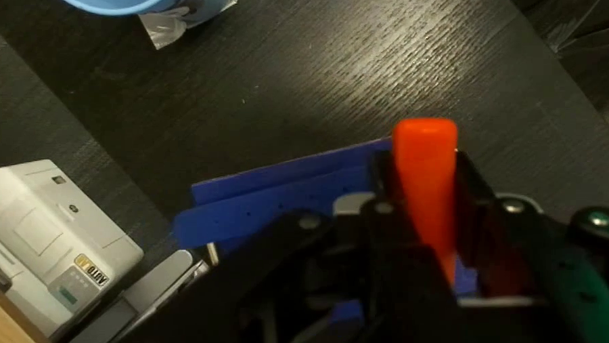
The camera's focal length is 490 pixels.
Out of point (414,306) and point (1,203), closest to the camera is point (414,306).
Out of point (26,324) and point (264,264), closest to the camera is point (264,264).
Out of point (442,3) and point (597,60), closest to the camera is point (442,3).
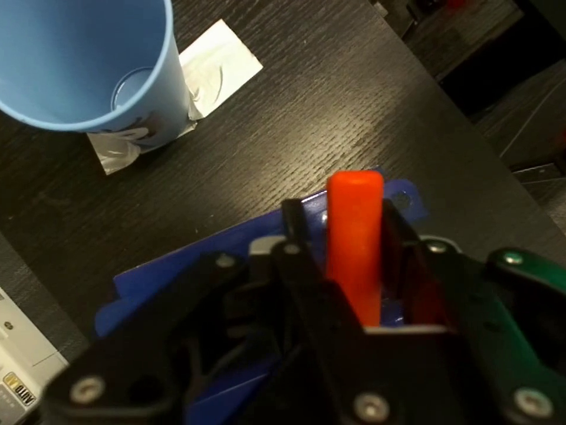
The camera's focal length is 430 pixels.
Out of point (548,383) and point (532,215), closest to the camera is point (548,383).
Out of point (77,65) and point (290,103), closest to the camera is point (77,65).
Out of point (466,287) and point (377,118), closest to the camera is point (466,287).
